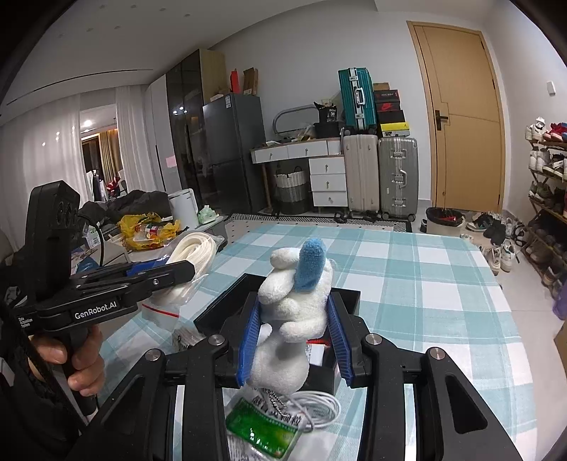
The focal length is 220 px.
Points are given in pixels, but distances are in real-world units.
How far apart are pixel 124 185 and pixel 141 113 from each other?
1308 mm

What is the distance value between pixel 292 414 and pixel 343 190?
1939mm

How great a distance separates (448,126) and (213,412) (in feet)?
8.219

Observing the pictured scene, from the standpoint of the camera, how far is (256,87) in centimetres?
214.1

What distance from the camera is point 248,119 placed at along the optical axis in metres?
2.136

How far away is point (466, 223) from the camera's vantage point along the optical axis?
1.529m

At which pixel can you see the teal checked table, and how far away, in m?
(408, 284), 0.360 m

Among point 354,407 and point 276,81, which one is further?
point 276,81

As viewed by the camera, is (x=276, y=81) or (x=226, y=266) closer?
(x=226, y=266)

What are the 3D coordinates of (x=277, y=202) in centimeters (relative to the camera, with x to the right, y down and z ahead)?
(-18.7, -47.5, 238.1)

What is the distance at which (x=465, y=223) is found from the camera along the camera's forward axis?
151.9 centimetres

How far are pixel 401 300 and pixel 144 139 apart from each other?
3884 millimetres

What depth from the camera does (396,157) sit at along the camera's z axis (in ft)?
5.057

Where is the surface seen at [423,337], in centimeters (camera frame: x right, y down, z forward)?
(18.2, 12.9, 24.6)

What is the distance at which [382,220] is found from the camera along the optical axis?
1.810 m

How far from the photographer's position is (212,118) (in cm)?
207.5

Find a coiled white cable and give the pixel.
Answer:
[319, 401]

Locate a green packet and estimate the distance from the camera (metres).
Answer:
(262,426), 0.143 metres

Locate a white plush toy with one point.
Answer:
(284, 351)

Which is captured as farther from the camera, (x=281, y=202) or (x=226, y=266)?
(x=281, y=202)

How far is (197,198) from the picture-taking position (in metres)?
2.836

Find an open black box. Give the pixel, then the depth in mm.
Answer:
[227, 305], 286 mm
